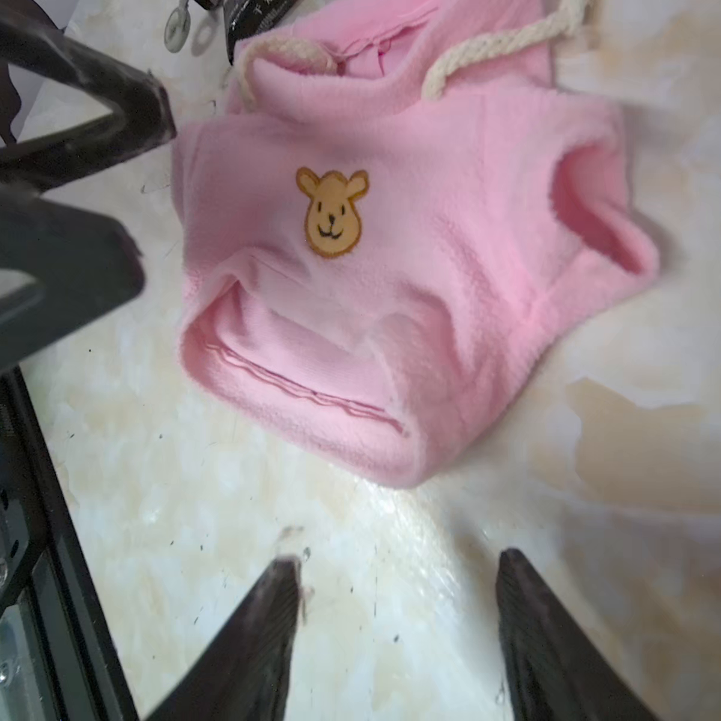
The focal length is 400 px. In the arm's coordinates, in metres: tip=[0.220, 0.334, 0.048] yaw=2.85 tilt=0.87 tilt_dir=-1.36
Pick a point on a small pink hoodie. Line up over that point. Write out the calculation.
Small pink hoodie: at (397, 281)
Going straight down, the gripper lands at: (449, 543)
Gap right in the image ≈ -0.010 m
Gap up in the image ≈ 0.078 m
Image right, in the arm's axes = (cos(yaw), sin(yaw)) = (cos(2.85), sin(2.85)) = (-0.958, 0.287)
Image up, in the arm's axes = (-sin(yaw), cos(yaw)) = (-0.287, -0.958)
Move = gap right · image right + gap up · image up = -0.010 · (-0.958, 0.287) + 0.078 · (-0.287, -0.958) = (-0.013, -0.078) m
New position = tip + move = (0.220, 0.334) + (-0.013, -0.078) = (0.207, 0.256) m
Distance to move = √((-0.013)² + (-0.078)²) = 0.079 m
Lined up before moving (within 0.02 m)? 0.079 ≥ 0.02, so no
